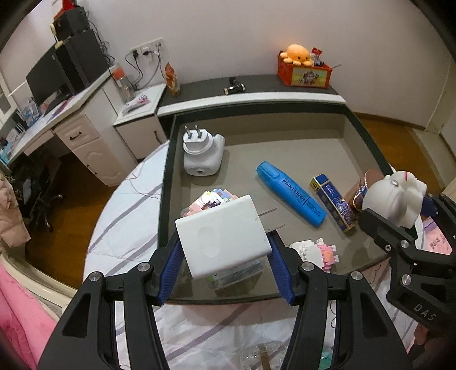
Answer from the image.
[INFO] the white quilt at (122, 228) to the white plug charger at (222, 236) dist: 18.1 cm
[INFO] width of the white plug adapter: 5.2 cm
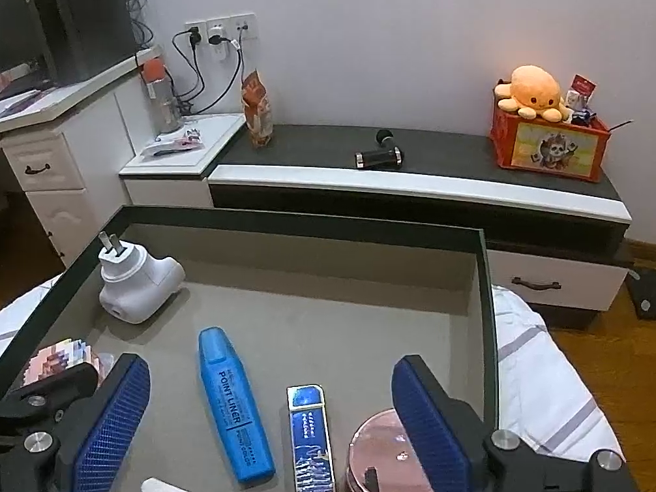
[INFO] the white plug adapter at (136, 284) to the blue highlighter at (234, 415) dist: 11.8 cm
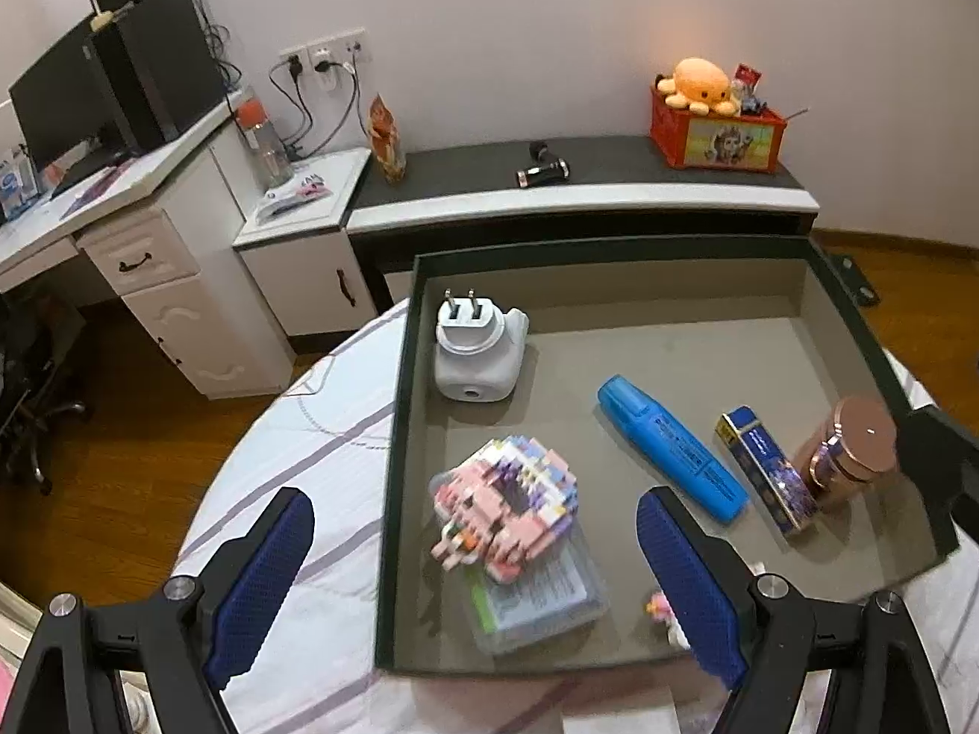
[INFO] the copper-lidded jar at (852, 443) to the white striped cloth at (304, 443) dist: 30.7 cm
